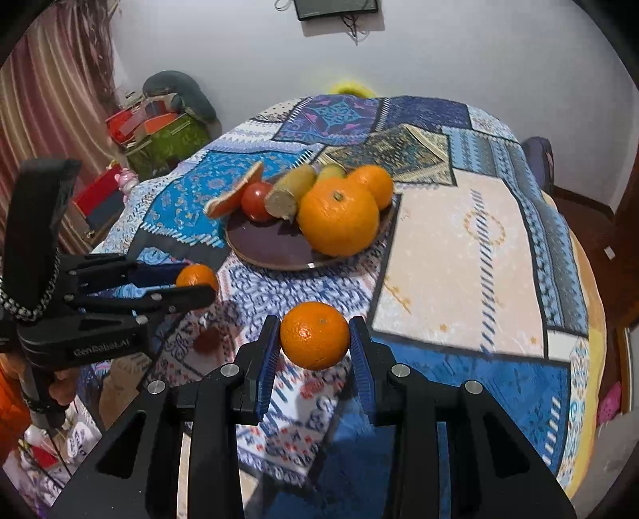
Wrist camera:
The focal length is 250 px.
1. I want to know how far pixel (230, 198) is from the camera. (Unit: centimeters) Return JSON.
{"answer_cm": 26.2}
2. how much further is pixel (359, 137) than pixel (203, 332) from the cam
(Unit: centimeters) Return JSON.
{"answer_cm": 22.5}
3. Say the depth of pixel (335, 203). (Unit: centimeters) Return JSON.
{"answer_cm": 18.3}
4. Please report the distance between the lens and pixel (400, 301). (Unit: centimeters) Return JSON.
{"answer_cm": 19.7}
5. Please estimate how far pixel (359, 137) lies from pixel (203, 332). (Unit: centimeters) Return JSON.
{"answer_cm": 43.0}
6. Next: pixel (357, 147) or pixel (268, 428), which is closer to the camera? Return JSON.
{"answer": "pixel (268, 428)"}
